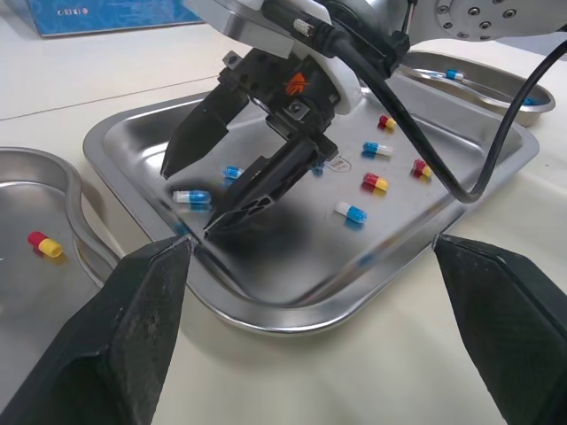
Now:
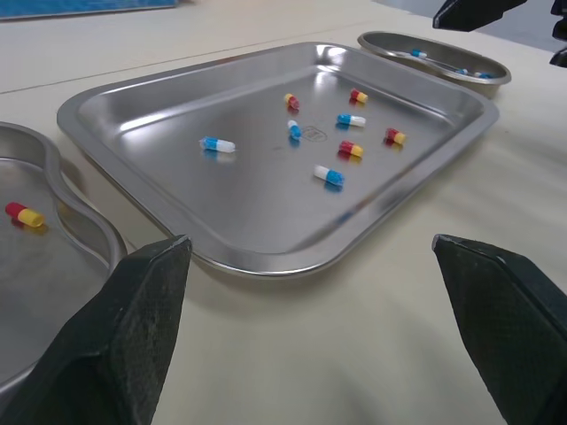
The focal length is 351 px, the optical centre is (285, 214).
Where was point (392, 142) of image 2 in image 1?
[420, 175]
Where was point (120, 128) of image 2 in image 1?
[143, 154]
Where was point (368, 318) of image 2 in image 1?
[382, 379]
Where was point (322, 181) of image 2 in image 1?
[342, 218]
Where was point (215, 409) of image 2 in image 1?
out of view
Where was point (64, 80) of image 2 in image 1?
[96, 99]
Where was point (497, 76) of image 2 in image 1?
[540, 103]
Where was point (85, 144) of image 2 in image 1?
[106, 175]
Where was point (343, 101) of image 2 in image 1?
[371, 126]
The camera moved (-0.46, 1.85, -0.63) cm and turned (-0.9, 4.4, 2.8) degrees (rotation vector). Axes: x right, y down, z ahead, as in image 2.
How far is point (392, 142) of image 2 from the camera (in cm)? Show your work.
Match in image 1: (420, 175)
Lens distortion: small
Corrected for the turn = (420, 175) rotated by (0.9, -4.4, -2.8) degrees = (388, 165)
Parallax in y = 165 - 142 = 23 px
Pixels from centre = 165 - 214 = -49 px
Depth = (focal length * move down - pixels from centre * move ahead) / parallax = (351 * 1.85 - (-49) * (-0.63)) / 23 = (649.35 - 30.87) / 23 = 618.48 / 23 = 26.9 cm
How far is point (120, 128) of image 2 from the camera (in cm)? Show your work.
Match in image 1: (143, 154)
Lens distortion: small
Corrected for the turn = (143, 154) rotated by (0.9, -4.4, -2.8) degrees = (107, 154)
Parallax in y = 154 - 128 = 26 px
Pixels from centre = 154 - 214 = -60 px
Depth = (focal length * move down - pixels from centre * move ahead) / parallax = (351 * 1.85 - (-60) * (-0.63)) / 26 = (649.35 - 37.8) / 26 = 611.55 / 26 = 23.5 cm
